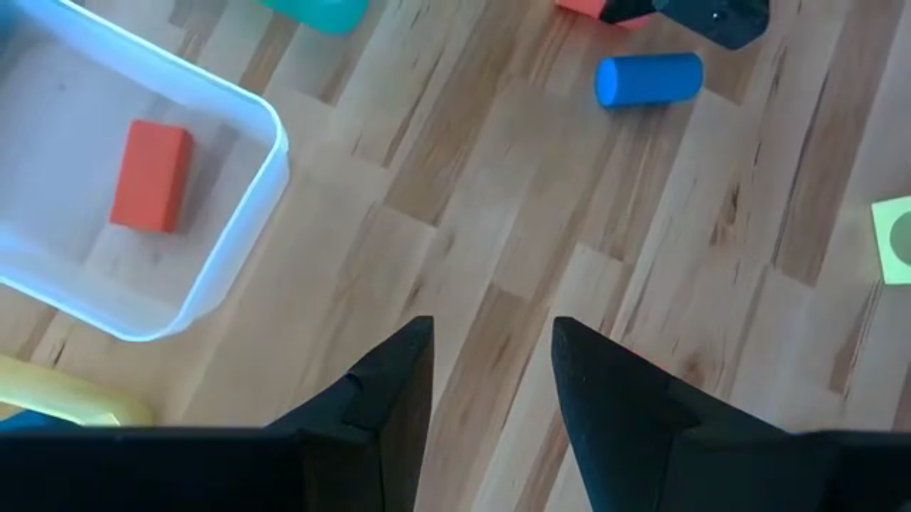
<question>Scanning the photo from its left edge to its right, does the centre come before or after the red block at 150,174?</question>
<answer>After</answer>
<question>If this photo were printed and then turned round through a full circle, which side would the bins at 160,235 be on, left or right?</question>
<answer>Left</answer>
